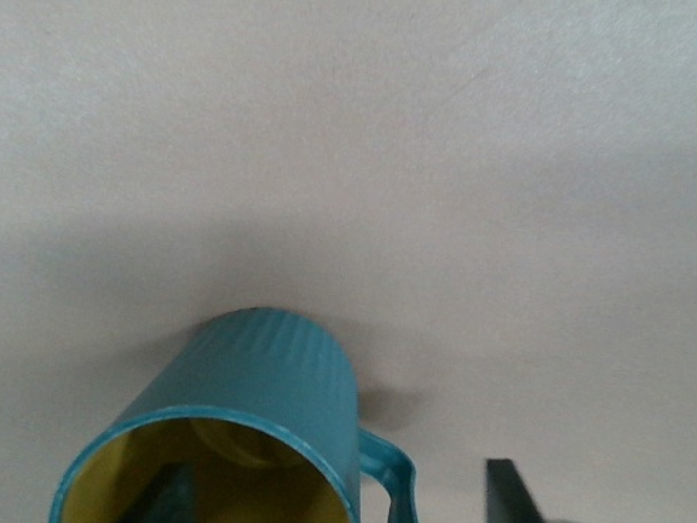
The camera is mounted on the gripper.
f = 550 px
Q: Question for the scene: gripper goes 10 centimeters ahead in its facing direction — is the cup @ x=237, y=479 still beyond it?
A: nope
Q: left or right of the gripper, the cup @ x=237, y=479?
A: left
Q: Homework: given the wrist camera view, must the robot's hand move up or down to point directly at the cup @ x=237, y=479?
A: down
